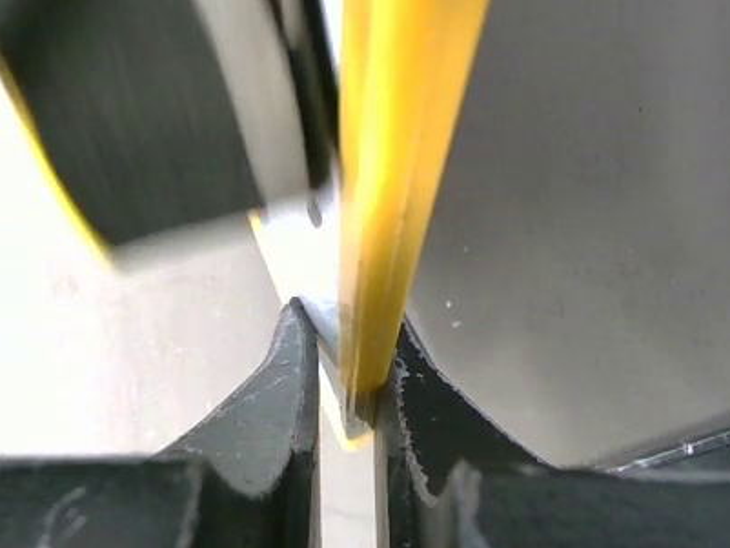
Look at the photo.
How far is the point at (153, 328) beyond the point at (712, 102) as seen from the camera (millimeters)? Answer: 159
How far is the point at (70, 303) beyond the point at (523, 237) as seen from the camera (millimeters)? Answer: 184
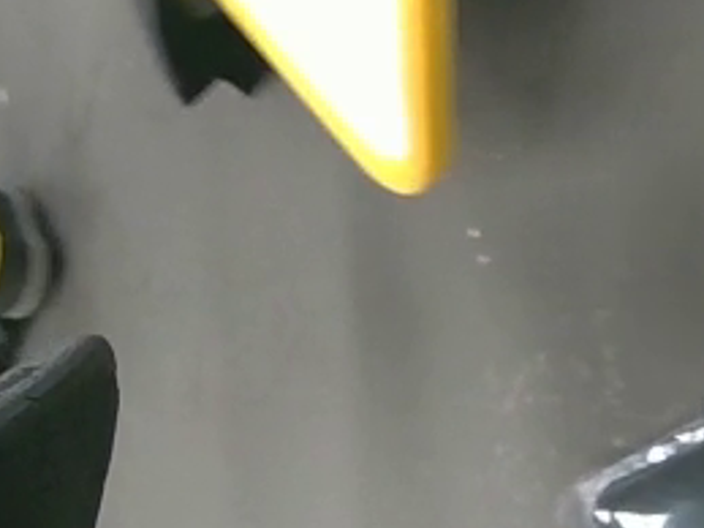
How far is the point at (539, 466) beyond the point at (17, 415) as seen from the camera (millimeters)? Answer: 67
